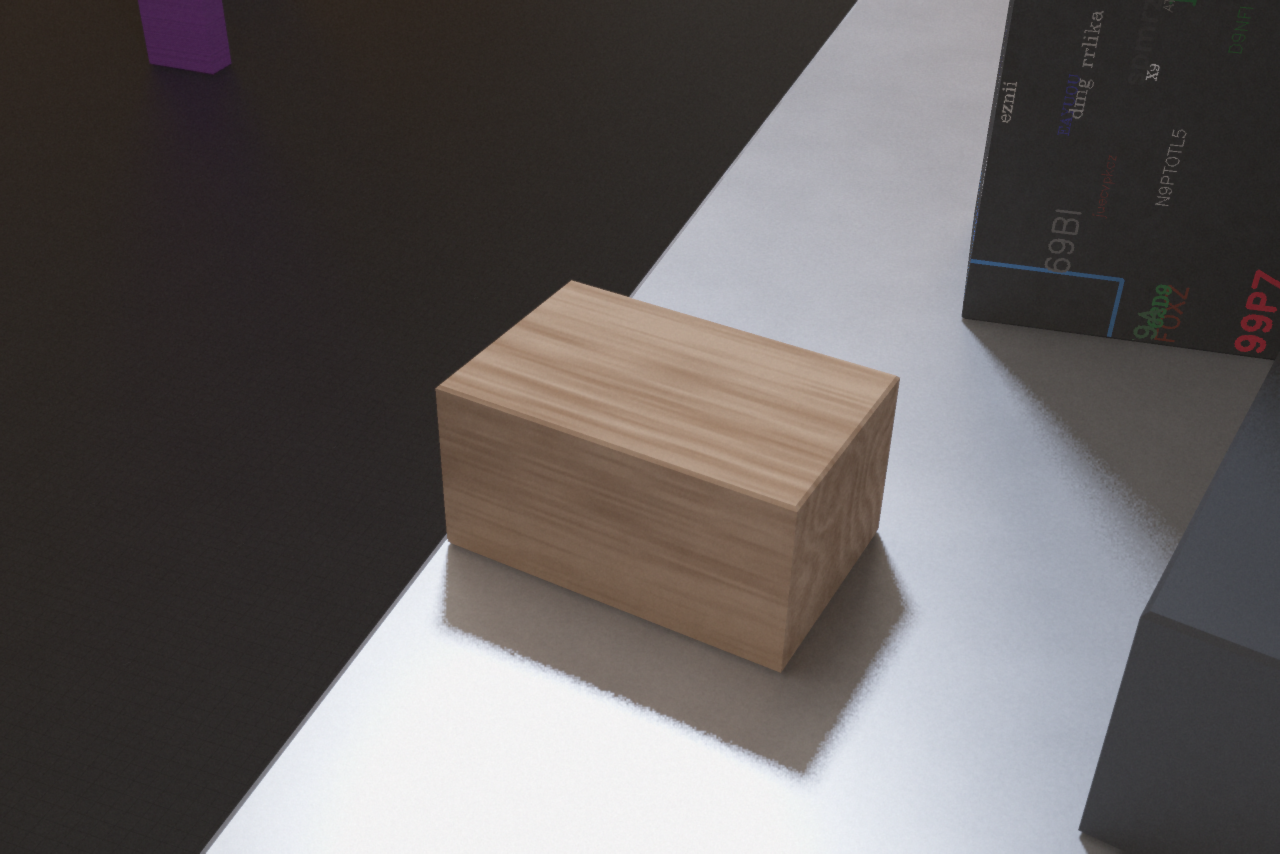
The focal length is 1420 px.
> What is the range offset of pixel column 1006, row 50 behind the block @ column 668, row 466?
6.4 cm
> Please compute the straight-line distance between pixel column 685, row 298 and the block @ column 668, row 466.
10.9 cm
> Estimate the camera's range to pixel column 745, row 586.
20.9 cm
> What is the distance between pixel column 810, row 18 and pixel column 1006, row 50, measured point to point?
263.4 cm
